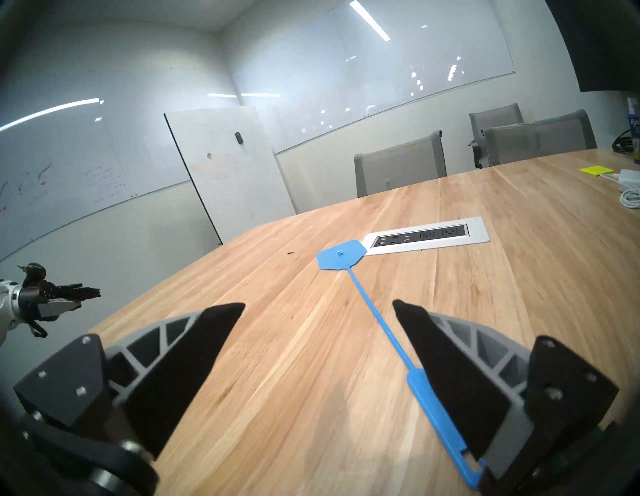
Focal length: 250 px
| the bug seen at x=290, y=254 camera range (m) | 0.66 |
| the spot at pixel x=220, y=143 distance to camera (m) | 2.32 |
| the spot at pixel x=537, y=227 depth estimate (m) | 0.35 |
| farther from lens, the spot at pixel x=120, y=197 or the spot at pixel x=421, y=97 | spot at pixel x=421, y=97 |
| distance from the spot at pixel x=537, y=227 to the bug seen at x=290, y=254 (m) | 0.54 |
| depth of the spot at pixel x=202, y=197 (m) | 2.12 |
